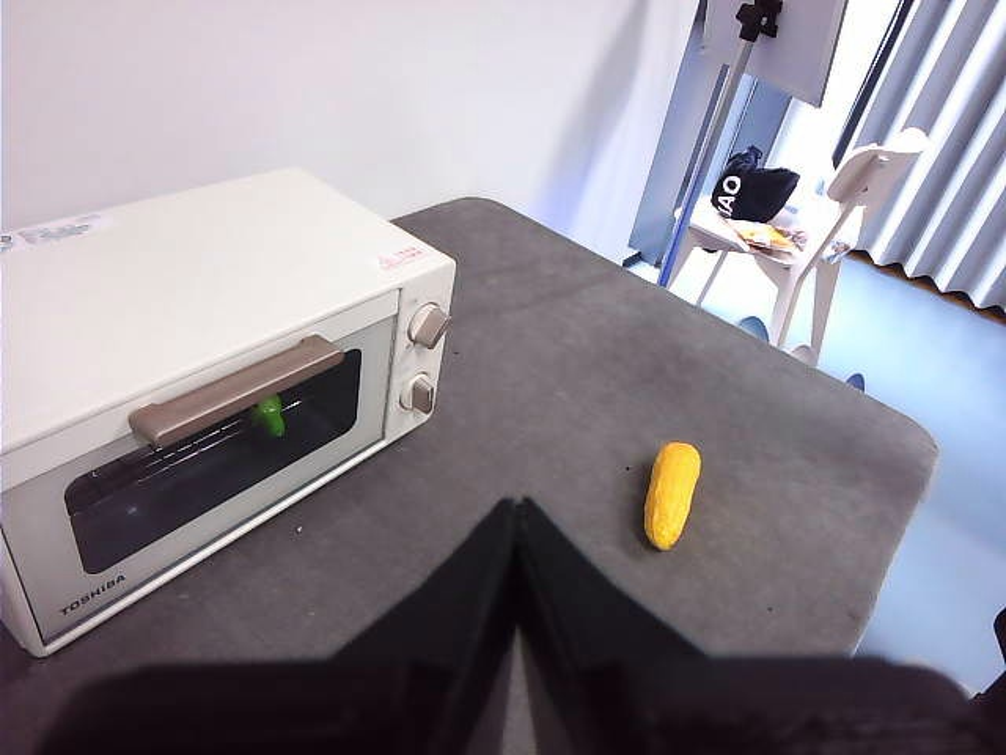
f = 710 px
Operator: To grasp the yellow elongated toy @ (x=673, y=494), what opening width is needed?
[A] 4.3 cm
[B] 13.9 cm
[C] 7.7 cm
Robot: A
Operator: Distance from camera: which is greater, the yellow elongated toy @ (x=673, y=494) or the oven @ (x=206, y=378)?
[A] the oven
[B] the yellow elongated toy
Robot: B
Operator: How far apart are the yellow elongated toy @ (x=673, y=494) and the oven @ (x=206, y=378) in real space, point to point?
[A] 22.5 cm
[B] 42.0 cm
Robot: B
